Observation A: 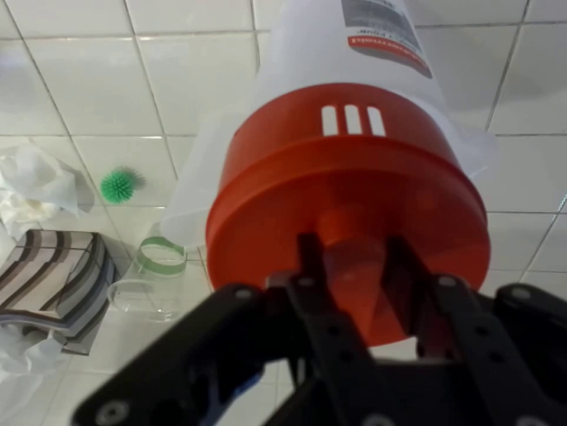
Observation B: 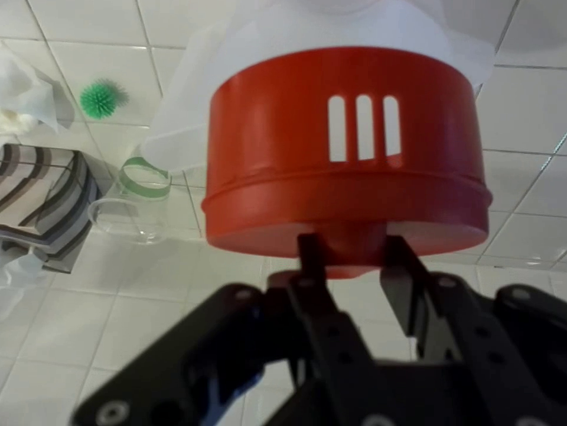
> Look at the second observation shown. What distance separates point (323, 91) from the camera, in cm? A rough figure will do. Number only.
14
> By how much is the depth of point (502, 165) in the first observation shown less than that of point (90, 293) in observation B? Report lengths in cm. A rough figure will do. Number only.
21
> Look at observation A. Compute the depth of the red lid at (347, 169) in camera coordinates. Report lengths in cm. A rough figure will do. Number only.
14
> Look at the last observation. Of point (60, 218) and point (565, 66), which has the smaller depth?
point (565, 66)
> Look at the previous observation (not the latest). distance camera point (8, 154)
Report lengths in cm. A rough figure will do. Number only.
51
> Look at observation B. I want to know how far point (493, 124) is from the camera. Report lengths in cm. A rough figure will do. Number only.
47
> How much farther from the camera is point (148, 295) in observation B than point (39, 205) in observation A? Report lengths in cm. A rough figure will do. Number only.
13
